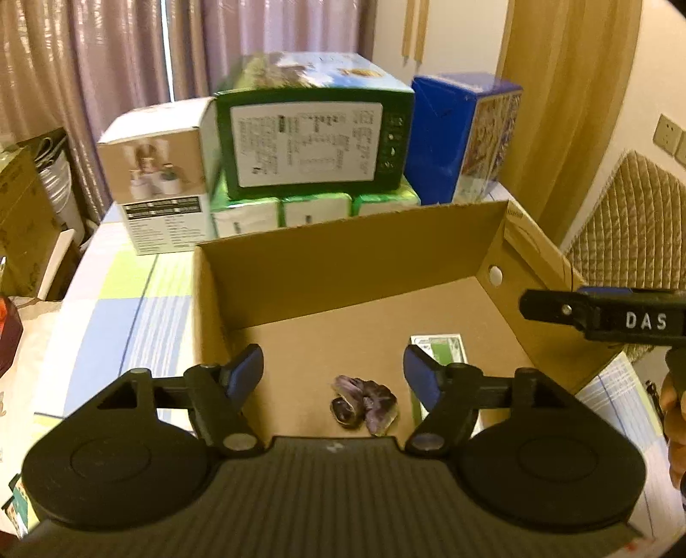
The open cardboard box located at [343, 262] — depth?
31.2 centimetres
how far away is the purple velvet scrunchie located at [364, 406] from the blue milk carton box located at [463, 137]
32.7 centimetres
how much further back is pixel [499, 106] compared to pixel [245, 280]
10.0 centimetres
the depth at the green box located at [313, 137]?
30.7 centimetres
If you measured from the camera, would the purple velvet scrunchie located at [364, 406] or the white box located at [158, 171] be closer?
the purple velvet scrunchie
